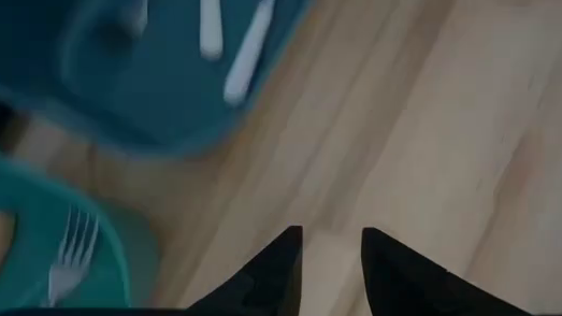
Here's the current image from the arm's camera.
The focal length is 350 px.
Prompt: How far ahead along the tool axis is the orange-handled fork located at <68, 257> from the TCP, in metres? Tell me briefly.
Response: 0.128 m.

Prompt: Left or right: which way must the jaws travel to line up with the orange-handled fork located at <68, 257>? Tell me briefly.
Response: Left!

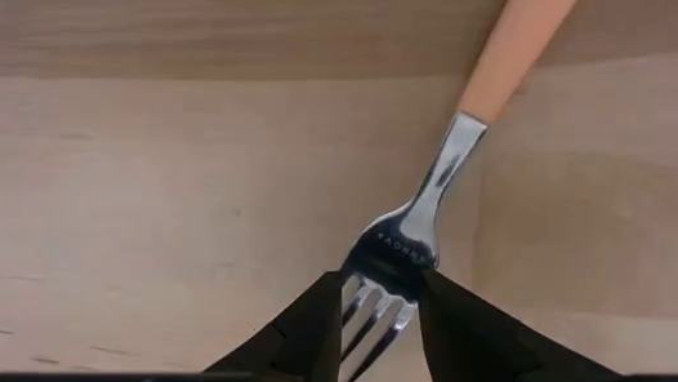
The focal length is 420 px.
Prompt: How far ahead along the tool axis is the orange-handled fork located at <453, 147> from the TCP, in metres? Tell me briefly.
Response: 0.023 m.

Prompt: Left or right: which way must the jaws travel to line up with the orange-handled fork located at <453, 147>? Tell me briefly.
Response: Right!

